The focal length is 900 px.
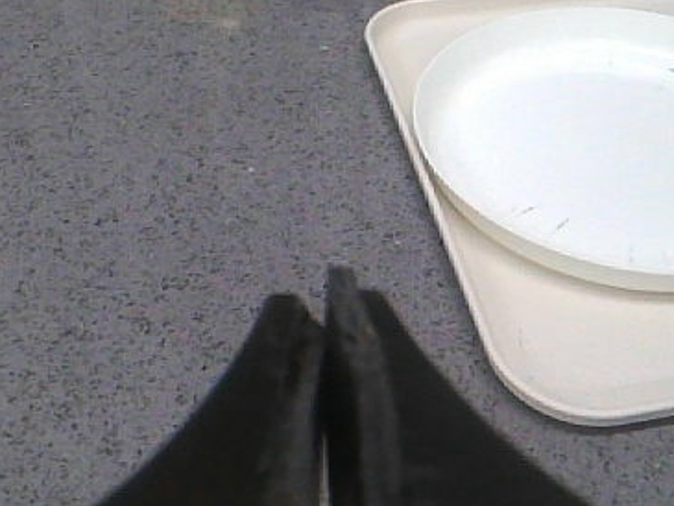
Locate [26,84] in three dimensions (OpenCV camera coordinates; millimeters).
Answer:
(-159, -86, 456)

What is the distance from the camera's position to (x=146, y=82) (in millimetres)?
455

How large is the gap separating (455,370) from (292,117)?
0.162m

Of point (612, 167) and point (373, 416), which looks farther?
point (612, 167)

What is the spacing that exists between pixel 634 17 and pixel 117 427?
1.062 feet

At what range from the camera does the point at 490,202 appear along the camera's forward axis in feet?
1.260

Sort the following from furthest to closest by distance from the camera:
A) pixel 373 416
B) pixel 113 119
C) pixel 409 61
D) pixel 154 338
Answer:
pixel 409 61 → pixel 113 119 → pixel 154 338 → pixel 373 416

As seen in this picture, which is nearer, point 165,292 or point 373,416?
point 373,416

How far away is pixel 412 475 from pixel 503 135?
352mm

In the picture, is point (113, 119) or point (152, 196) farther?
point (113, 119)

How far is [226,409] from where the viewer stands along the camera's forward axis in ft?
0.302

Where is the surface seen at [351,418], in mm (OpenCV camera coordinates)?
(2, 18, 100)

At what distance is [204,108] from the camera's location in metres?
0.438

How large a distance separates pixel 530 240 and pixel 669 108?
12.8 cm

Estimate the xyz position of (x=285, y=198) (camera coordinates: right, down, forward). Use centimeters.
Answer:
(-2.2, -2.4, 39.2)

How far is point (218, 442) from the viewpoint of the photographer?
0.278 ft

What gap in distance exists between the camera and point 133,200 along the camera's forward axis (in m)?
0.392

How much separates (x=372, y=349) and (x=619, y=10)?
0.410 m

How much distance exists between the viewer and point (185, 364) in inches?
13.08

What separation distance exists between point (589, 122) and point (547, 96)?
27 mm

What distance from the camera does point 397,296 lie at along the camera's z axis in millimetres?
353

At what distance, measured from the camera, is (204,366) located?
33.1cm

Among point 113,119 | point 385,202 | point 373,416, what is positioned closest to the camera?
point 373,416
